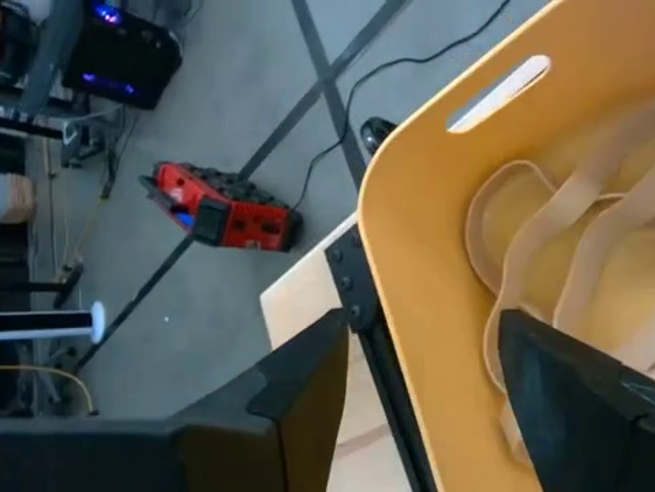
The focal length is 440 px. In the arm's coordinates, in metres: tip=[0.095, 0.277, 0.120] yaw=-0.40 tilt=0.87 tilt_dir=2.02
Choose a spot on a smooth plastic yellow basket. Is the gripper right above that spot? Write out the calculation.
Smooth plastic yellow basket: pixel (420, 260)
Spot straight below the gripper: (577, 327)
Gap right in the image ≈ -0.053 m
Gap up in the image ≈ 0.031 m
Image right, in the arm's axes = (cos(yaw), sin(yaw)) = (cos(-0.40), sin(-0.40)) = (0.921, -0.389)
Image up, in the arm's axes = (-sin(yaw), cos(yaw)) = (0.389, 0.921)
Move = gap right × image right + gap up × image up = -0.053 × (0.921, -0.389) + 0.031 × (0.389, 0.921) = (-0.037, 0.049) m
New position = tip + move = (0.095, 0.277) + (-0.037, 0.049) = (0.058, 0.326) m
Distance to move = √((-0.037)² + 0.049²) = 0.061 m
Lined up (within 0.02 m)? 0.061 ≥ 0.02, so no
